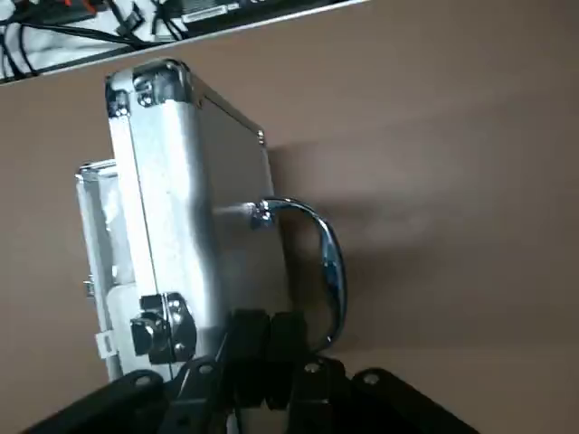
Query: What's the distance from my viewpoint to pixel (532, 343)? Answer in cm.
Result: Roughly 39.4 centimetres
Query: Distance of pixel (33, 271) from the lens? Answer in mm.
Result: Roughly 493 millimetres
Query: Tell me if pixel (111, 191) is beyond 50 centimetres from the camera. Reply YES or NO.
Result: NO
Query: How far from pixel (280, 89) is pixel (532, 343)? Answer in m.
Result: Roughly 0.418 metres
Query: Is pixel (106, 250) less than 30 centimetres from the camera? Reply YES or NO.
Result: NO
